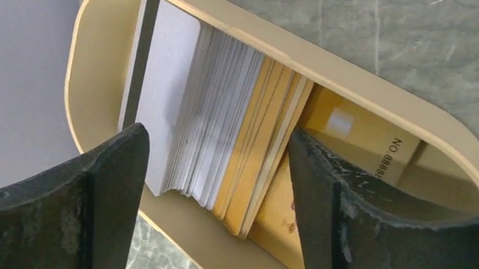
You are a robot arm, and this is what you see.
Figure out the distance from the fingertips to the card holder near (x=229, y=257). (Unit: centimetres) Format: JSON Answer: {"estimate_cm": 5.9}
